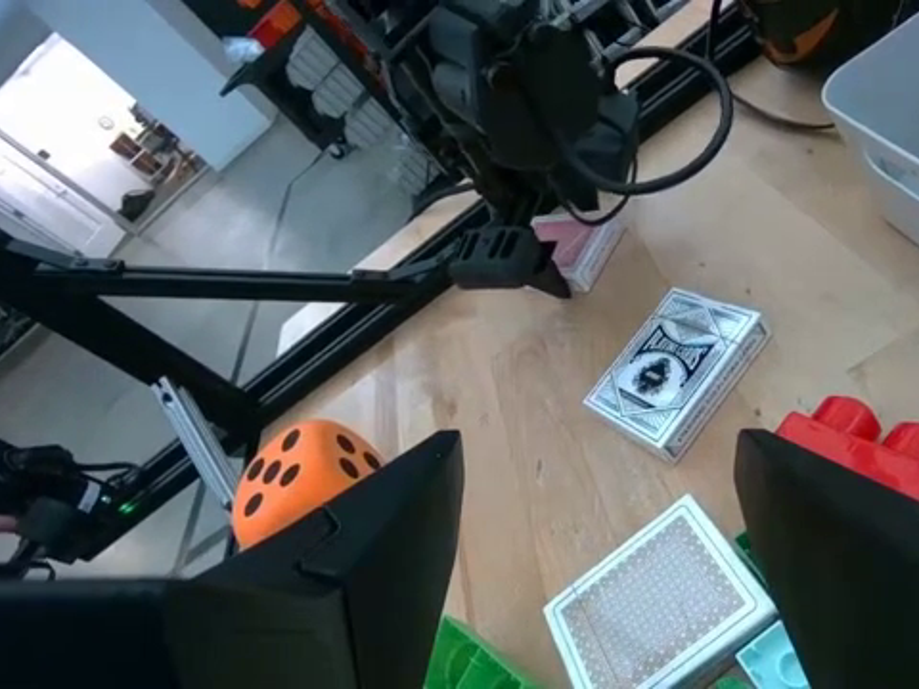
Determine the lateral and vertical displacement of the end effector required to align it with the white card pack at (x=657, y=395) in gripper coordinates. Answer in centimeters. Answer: The sideways and vertical offset from the gripper's axis to the white card pack at (x=657, y=395) is 5.3 centimeters to the right and 8.5 centimeters down.
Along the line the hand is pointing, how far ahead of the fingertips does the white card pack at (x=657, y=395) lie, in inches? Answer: 8.1 inches in the pointing direction.
